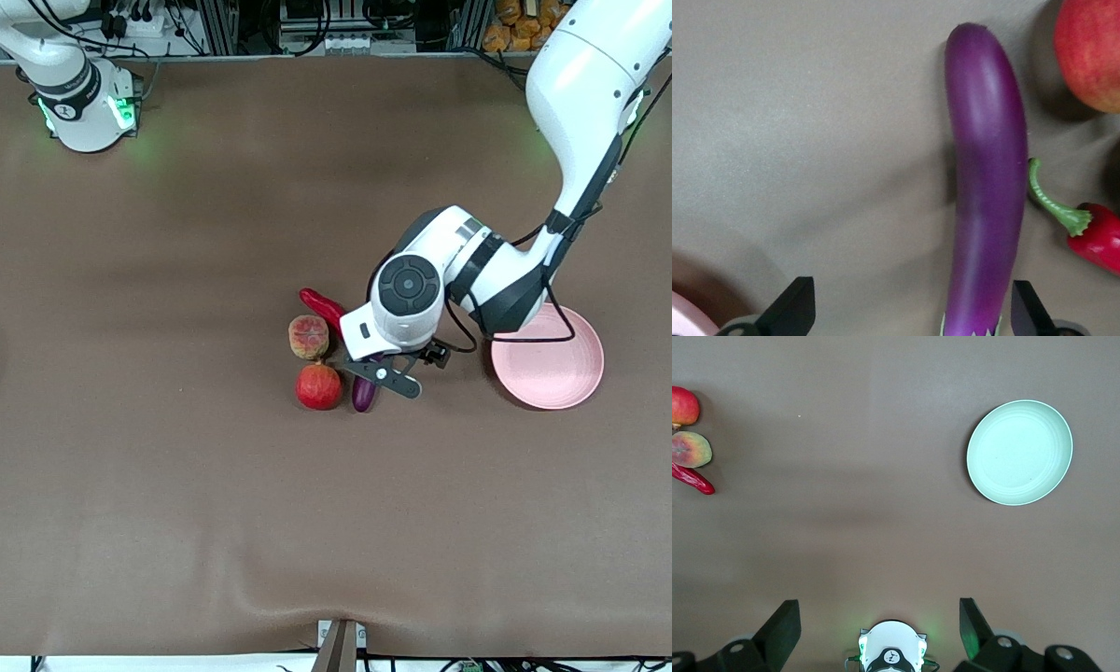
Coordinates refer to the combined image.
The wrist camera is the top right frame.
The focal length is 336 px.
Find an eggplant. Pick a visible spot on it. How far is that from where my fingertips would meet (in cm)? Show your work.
Where the fingertips would meet: pixel (914, 299), depth ≈ 16.4 cm
Eggplant: pixel (984, 196), depth ≈ 17.8 cm
Forward = object depth - fingertip depth = 17.8 - 16.4 = 1.4 cm
Right of the fingertips ≈ 3.7 cm
Down from the fingertips ≈ -5.0 cm
Straight-line distance = √(forward² + right² + down²) = √(1.4² + 3.7² + (-5.0)²) = 6.4 cm
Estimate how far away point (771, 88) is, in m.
0.20
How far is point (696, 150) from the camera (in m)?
0.21
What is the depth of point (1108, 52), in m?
0.14
